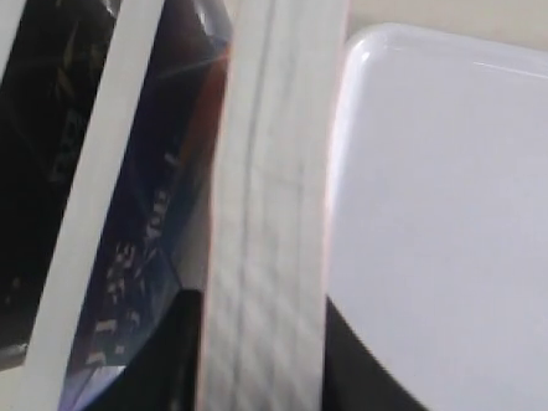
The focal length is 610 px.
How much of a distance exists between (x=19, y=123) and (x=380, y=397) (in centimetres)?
13.7

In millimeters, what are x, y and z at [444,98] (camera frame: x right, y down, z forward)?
(104, -65, 375)

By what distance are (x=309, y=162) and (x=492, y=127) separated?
0.32 metres

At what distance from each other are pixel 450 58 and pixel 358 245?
0.421ft

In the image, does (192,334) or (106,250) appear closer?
(192,334)

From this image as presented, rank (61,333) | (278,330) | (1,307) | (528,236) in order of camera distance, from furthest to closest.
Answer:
(528,236) > (1,307) > (61,333) > (278,330)

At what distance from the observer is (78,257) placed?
6.07 inches

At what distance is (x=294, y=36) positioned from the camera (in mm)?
89

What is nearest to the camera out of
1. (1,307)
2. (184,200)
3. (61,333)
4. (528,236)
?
(61,333)

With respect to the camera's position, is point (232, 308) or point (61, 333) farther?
point (61, 333)

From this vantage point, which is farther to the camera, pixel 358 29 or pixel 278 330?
pixel 358 29

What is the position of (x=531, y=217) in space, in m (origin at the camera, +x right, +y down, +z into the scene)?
(0.150, 0.007, 0.366)

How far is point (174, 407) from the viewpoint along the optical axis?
0.08 m

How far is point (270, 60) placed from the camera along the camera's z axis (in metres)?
0.09

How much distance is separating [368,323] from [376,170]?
0.09 m

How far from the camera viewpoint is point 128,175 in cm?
16.3

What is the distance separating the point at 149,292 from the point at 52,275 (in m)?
0.06

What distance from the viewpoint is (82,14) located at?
0.20 metres

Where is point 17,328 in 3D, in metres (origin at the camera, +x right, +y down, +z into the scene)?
(-0.083, 0.040, 0.199)

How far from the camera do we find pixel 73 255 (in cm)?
15.4

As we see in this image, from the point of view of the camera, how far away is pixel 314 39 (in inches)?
3.49

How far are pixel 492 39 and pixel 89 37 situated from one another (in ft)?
0.88

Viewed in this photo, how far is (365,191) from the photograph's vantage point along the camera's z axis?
369mm
